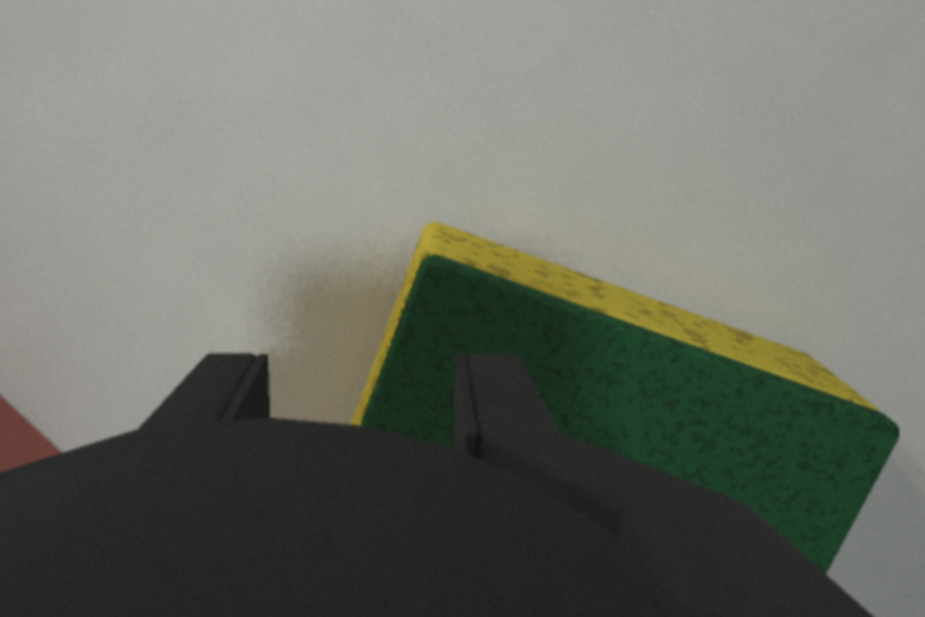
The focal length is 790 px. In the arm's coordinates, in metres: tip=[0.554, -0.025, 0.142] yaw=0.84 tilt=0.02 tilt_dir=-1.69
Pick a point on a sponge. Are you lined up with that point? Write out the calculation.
Sponge: pixel (633, 383)
Where the gripper would land: (383, 307)
Gap right in the picture ≈ 0.053 m
Gap up in the picture ≈ -0.002 m
Picture right, in the arm's axes = (cos(yaw), sin(yaw)) = (cos(0.84), sin(0.84)) = (0.667, 0.745)
Picture up, in the arm's axes = (-sin(yaw), cos(yaw)) = (-0.745, 0.667)
Move = gap right × picture right + gap up × picture up = 0.053 × (0.667, 0.745) + (-0.002) × (-0.745, 0.667) = (0.037, 0.038) m
Goal = tip + move = (0.554, -0.025) + (0.037, 0.038) = (0.591, 0.013) m
Distance to move = √(0.037² + 0.038²) = 0.053 m
Lined up (within 0.02 m)? 0.053 ≥ 0.02, so no
